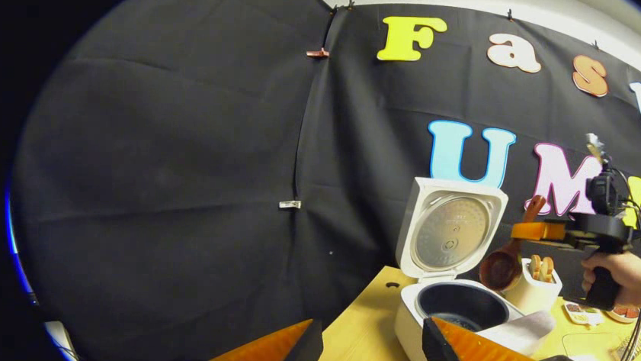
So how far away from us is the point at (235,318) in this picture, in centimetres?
It's 69.3 centimeters away.
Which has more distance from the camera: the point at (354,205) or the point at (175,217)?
It would be the point at (354,205).
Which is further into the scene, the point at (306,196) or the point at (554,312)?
The more distant is the point at (306,196).
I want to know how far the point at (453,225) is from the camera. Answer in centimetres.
The depth is 43.9 centimeters.
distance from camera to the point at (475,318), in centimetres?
Estimated at 39.3 centimeters.
